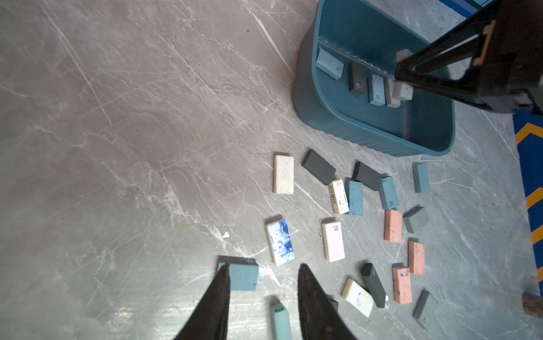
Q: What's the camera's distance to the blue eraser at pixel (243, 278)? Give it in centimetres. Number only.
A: 20.2
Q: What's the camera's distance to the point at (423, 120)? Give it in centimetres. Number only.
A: 31.1
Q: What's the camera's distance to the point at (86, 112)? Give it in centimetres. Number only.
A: 18.2
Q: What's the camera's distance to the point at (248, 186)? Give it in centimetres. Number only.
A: 22.6
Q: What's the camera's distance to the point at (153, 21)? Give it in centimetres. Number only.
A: 21.5
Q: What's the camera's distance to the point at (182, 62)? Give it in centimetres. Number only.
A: 21.9
